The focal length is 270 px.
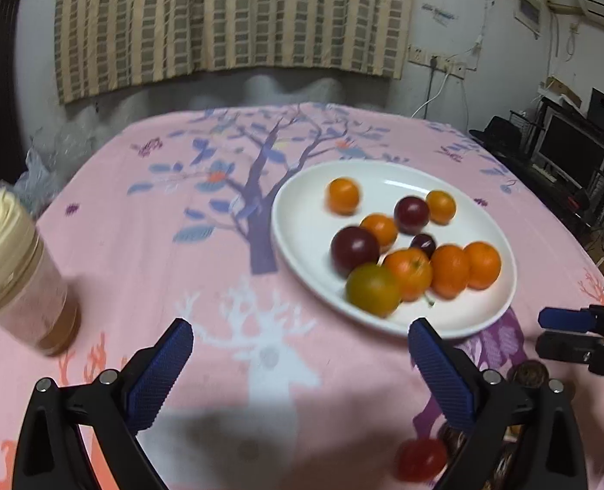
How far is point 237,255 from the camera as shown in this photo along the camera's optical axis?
23.7 cm

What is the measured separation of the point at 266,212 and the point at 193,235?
0.08 meters

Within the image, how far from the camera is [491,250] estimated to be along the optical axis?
0.20 metres

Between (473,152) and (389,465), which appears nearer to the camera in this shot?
(389,465)

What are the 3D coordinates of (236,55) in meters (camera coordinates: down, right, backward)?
(-0.637, -0.217, -0.710)

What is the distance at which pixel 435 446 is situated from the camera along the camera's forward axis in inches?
4.15

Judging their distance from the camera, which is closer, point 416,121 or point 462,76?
point 416,121

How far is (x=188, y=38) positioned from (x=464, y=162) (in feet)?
2.81

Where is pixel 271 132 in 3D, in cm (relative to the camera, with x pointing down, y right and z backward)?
(-20.8, -5.5, -45.9)

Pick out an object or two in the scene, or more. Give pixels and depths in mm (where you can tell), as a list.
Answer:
- white plate (298,266): 187 mm
- red plum (420,459): 101 mm
- cream lid (14,275)
- yellow-green plum (372,289): 169 mm
- monitor (571,149)

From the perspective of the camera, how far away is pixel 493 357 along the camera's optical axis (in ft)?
0.56

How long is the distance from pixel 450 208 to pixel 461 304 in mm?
125

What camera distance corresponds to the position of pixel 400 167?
0.33 meters

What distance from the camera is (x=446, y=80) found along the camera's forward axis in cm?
94.8

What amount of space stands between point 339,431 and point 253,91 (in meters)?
1.08

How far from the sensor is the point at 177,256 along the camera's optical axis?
22.9cm

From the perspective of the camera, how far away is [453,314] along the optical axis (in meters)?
0.20
